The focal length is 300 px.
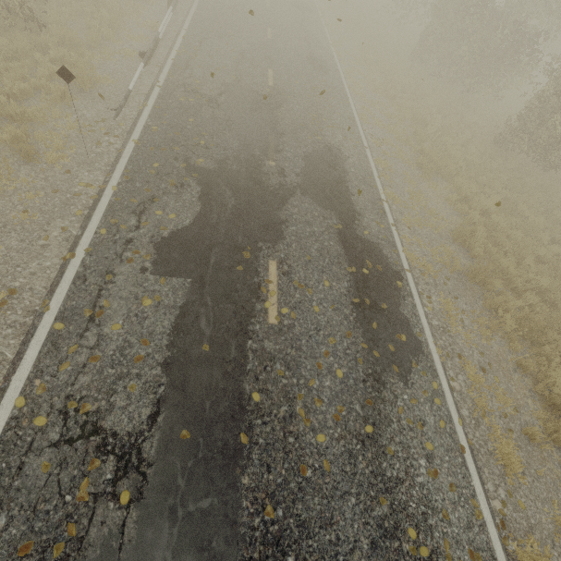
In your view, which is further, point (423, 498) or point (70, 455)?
point (423, 498)

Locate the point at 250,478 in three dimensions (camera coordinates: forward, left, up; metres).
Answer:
(4.09, 0.41, -2.75)

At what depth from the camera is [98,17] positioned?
10406mm

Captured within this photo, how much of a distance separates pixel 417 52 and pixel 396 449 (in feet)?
71.4

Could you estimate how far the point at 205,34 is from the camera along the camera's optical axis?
1247cm

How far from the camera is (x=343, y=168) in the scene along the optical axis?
372 inches

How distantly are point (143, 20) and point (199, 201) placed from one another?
10.8 metres

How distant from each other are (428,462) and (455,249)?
252 inches

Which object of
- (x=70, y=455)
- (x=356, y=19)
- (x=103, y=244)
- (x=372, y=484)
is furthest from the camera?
(x=356, y=19)

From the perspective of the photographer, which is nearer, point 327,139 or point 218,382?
point 218,382

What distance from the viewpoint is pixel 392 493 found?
452 cm

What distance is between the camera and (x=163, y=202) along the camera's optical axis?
6574mm

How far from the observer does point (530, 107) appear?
12077 mm

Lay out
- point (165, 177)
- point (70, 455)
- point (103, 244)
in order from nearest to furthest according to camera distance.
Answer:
point (70, 455) < point (103, 244) < point (165, 177)

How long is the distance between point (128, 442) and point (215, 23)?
1679 centimetres

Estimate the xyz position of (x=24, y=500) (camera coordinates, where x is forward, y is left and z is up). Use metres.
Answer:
(3.43, 3.01, -2.59)

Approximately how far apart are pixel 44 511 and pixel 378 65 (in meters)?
22.1

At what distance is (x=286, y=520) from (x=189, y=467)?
1482 millimetres

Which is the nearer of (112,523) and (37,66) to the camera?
(112,523)

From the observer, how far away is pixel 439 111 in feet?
50.6

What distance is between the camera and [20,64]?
809 centimetres

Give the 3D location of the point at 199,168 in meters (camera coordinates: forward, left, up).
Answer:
(7.51, 2.07, 2.83)

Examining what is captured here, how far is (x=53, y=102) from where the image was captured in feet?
25.4
